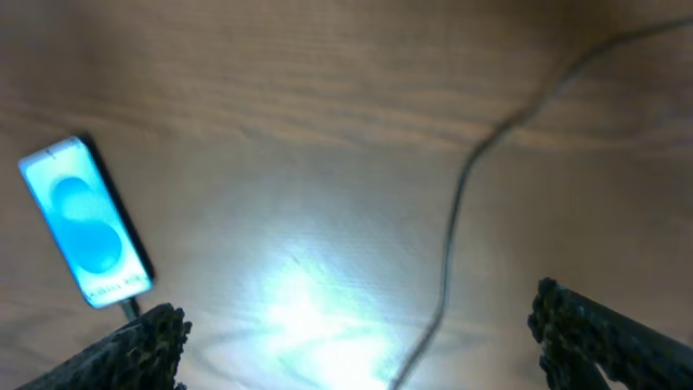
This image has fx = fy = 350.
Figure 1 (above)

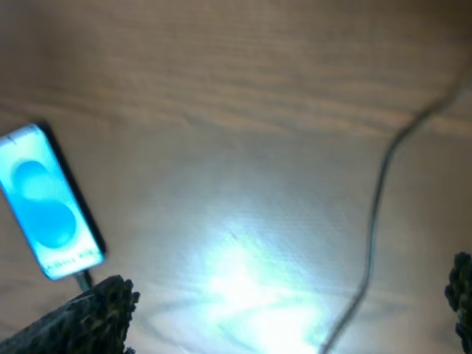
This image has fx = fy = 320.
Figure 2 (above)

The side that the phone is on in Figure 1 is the left.
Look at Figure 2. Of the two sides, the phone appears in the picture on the left.
